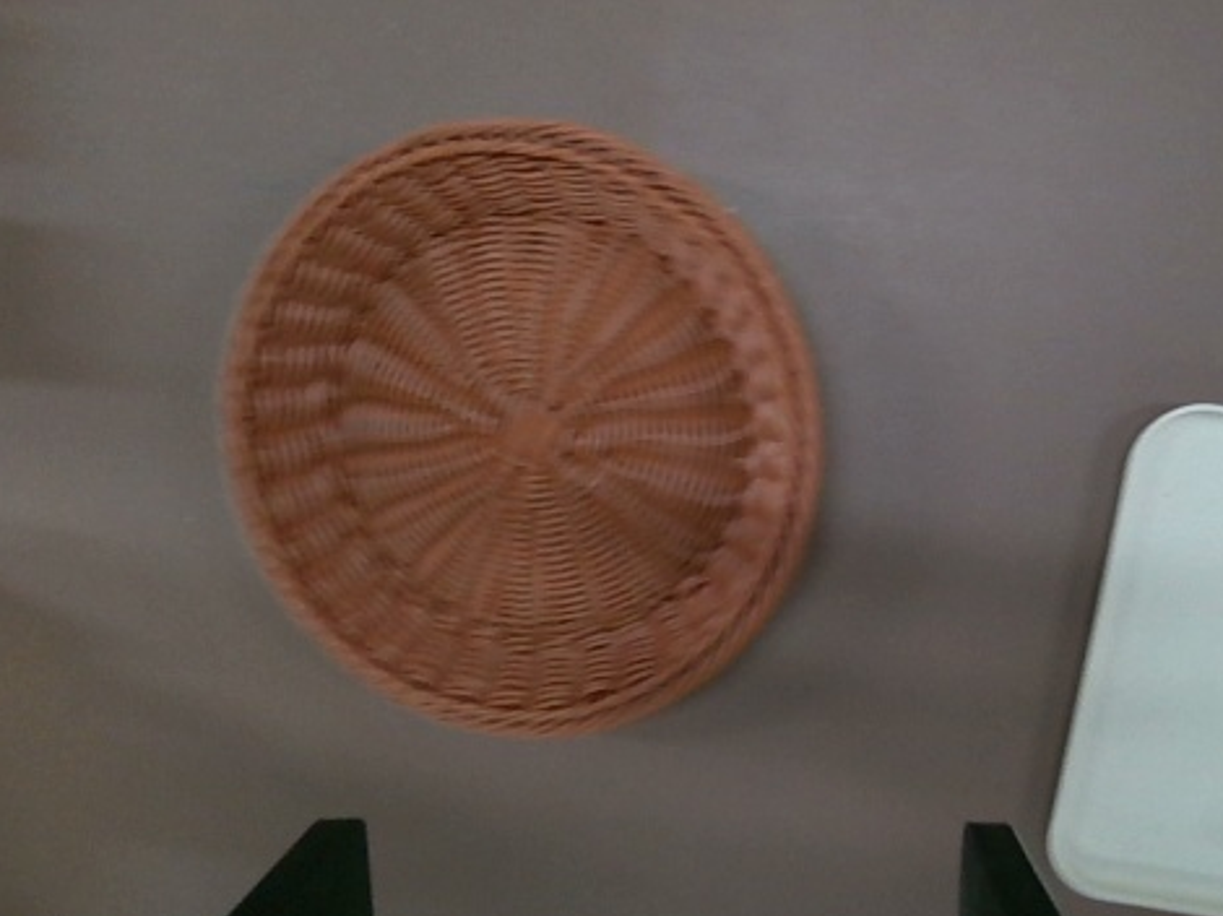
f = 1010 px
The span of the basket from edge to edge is 28.9 centimeters.
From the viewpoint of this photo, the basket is 51.7 centimeters away.
